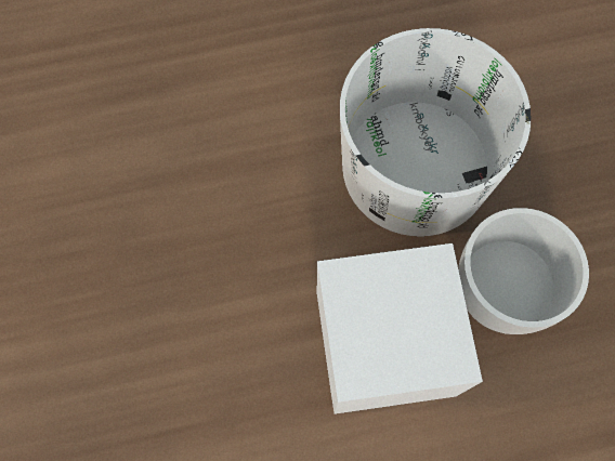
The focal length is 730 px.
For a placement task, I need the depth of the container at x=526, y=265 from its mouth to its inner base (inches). 1
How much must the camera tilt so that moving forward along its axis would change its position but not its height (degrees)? 72
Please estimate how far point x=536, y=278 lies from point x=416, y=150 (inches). 3
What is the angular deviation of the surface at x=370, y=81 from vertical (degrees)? 3
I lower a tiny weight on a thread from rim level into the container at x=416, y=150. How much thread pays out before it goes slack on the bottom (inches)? 2
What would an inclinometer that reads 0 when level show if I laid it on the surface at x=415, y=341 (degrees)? 0
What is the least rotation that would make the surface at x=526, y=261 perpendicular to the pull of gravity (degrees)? 0
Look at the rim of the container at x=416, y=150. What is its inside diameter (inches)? 3
